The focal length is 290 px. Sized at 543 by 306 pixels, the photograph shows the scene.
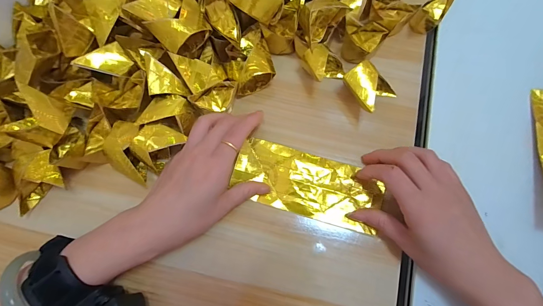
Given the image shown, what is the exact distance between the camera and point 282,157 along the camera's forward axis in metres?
0.302

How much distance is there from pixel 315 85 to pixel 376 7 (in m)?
0.110

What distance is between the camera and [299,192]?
0.294 m

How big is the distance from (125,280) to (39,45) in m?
0.252

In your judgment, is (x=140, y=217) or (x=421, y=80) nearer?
(x=140, y=217)

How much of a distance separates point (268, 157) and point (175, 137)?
0.308 ft

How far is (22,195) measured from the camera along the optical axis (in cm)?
28.0

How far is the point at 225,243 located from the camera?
0.904 ft

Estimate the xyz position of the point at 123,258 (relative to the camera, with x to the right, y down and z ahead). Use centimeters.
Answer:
(-11.7, 8.3, 23.0)

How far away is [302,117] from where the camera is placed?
0.326m

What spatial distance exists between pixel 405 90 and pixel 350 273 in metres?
0.208

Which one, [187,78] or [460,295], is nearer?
[460,295]

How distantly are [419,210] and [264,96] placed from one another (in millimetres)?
191

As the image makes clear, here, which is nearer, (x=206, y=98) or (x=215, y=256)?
(x=215, y=256)

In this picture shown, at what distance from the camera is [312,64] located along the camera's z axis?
0.297 metres

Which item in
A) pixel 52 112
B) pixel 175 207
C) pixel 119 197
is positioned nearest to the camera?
pixel 175 207

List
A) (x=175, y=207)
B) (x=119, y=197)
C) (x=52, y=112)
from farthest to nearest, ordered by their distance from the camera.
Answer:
(x=119, y=197) > (x=52, y=112) > (x=175, y=207)

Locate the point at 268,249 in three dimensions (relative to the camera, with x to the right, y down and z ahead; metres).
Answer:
(-0.003, 0.092, 0.276)

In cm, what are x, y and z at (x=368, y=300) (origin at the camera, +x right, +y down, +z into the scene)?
(9.0, 13.6, 26.7)

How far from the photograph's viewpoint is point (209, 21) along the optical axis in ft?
0.958

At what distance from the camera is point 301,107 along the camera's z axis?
326mm

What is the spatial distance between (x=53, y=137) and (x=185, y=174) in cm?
13.7

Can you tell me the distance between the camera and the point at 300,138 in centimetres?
32.4
